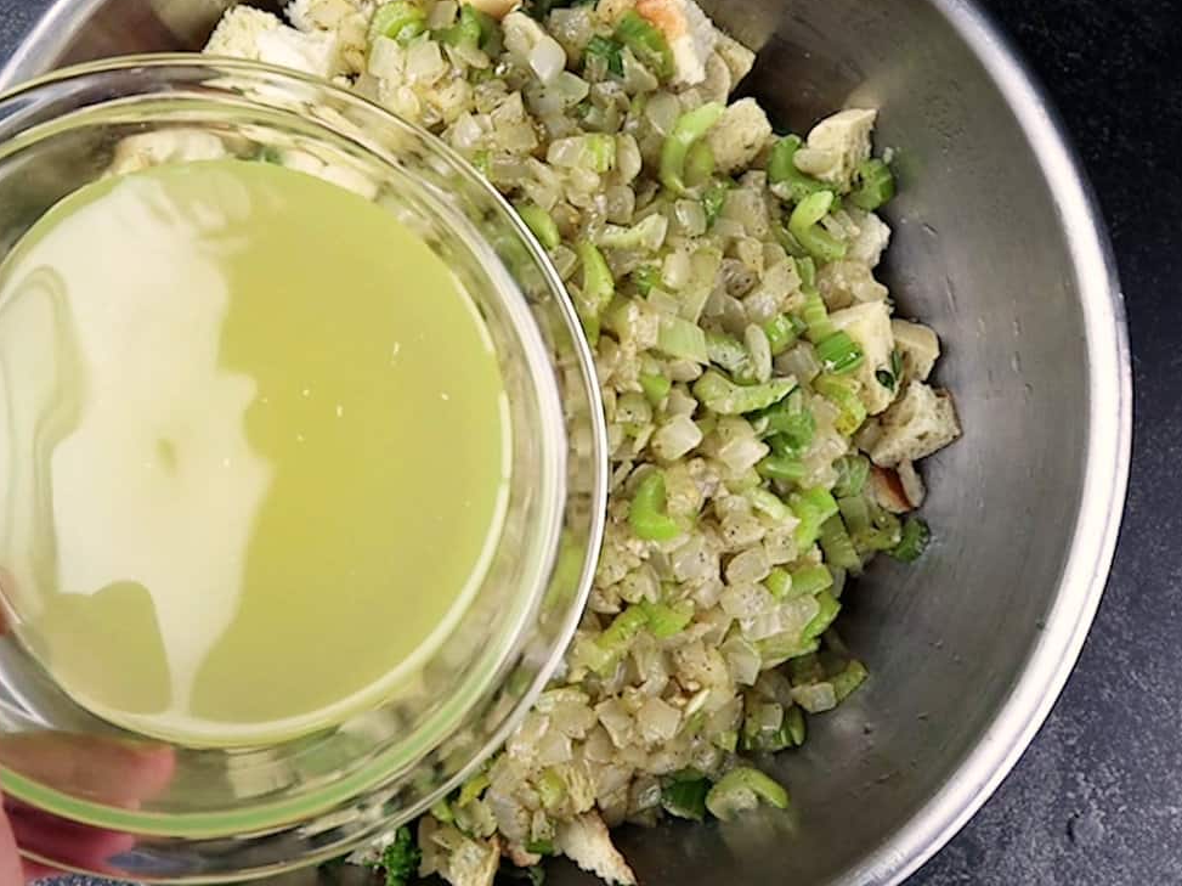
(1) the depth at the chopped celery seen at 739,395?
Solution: Approximately 58.8 cm.
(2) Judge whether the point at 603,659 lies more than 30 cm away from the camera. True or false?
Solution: True.
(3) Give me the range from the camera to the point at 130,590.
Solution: The depth is 52.9 cm.
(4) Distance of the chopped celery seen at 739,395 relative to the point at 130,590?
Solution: 16.5 cm or so.
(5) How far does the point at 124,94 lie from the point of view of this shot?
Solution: Close to 54.4 cm.
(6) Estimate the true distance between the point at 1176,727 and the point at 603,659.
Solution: ~19.2 cm
